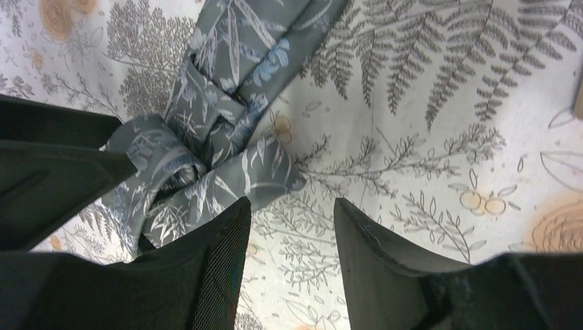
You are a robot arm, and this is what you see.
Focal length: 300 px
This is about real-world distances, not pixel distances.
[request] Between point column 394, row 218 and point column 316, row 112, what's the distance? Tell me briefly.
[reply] 0.072m or so.
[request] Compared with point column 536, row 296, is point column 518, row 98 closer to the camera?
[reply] no
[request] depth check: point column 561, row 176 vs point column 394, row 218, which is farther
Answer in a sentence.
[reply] Point column 394, row 218 is the more distant one.
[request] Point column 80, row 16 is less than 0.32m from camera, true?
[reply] yes
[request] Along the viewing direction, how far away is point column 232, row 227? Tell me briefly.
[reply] Maybe 0.105m.
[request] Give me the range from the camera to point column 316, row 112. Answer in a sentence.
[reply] Point column 316, row 112 sits about 0.164m away.
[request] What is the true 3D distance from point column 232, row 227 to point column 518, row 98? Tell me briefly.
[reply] Around 0.128m.
